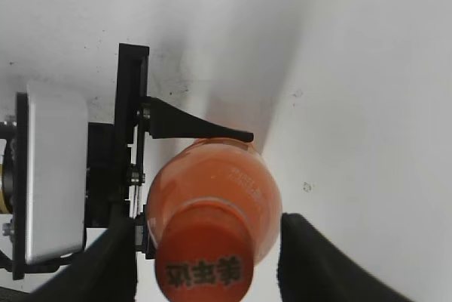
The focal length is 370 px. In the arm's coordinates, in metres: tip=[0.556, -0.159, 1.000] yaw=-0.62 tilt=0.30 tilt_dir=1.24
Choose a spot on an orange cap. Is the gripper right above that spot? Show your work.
Orange cap: at (205, 267)
Where the gripper would land: (209, 245)
Error right in the picture ≈ 0.000 m
Error up in the picture ≈ 0.003 m
Picture right, in the arm's axes = (cos(yaw), sin(yaw)) = (cos(-0.62), sin(-0.62)) = (0.814, -0.581)
Picture up, in the arm's axes = (-sin(yaw), cos(yaw)) = (0.581, 0.814)
Move = error right × picture right + error up × picture up = 0.000 × (0.814, -0.581) + 0.003 × (0.581, 0.814) = (0.002, 0.002) m
Goal = tip + move = (0.556, -0.159) + (0.002, 0.002) = (0.558, -0.157) m
Length of the move = √(0.002² + 0.002²) = 0.003 m
Lined up (within 0.02 m)? 0.003 < 0.02, so yes
